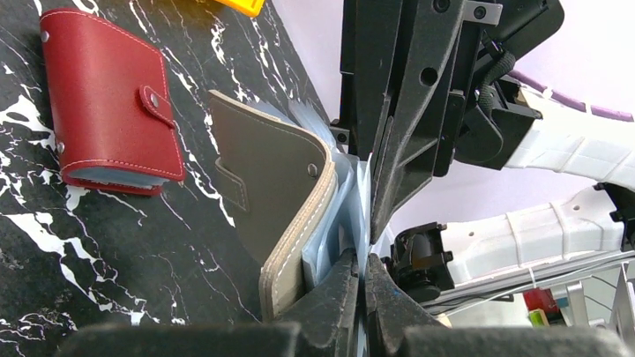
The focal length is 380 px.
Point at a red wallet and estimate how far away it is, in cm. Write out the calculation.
Pixel: (113, 117)
Edges: (52, 110), (168, 91)
Apparent size = sqrt((168 - 52)**2 + (110 - 91)**2) = 118 px
Physical size ~ 7.4 cm
Distance from the camera = focal length * physical size / apparent size = 380 * 7.4 / 118 = 23.8 cm
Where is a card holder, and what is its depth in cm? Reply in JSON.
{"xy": [276, 184], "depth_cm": 15.5}
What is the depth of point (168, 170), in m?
0.256
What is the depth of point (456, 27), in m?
0.171
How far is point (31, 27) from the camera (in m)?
0.234
